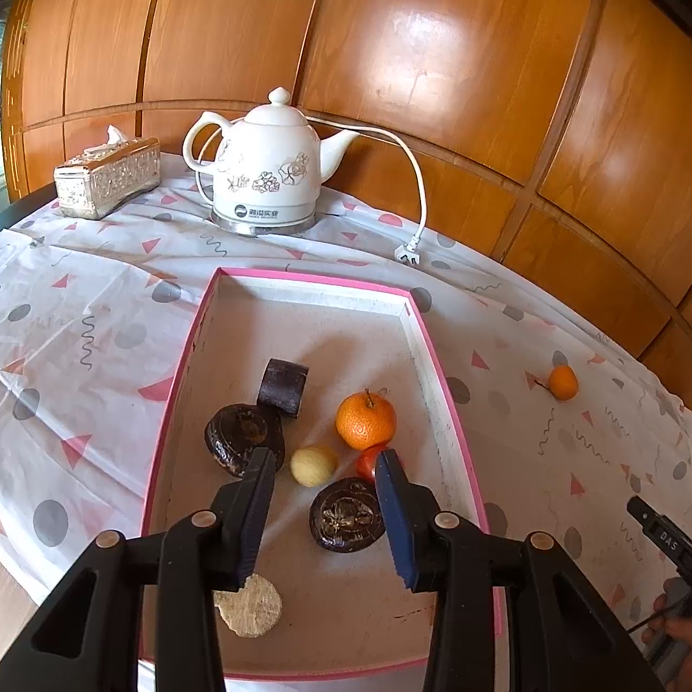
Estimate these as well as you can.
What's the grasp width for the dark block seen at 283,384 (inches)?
Roughly 1 in.

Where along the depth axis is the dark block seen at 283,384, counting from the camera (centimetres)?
Roughly 20 cm.

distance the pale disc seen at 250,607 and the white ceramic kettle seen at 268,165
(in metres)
Roughly 0.40 m.

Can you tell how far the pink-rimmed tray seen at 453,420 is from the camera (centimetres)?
Roughly 21 cm.

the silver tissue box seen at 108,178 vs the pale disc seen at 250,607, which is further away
The silver tissue box.

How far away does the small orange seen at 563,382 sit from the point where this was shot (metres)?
Roughly 0.29 m.

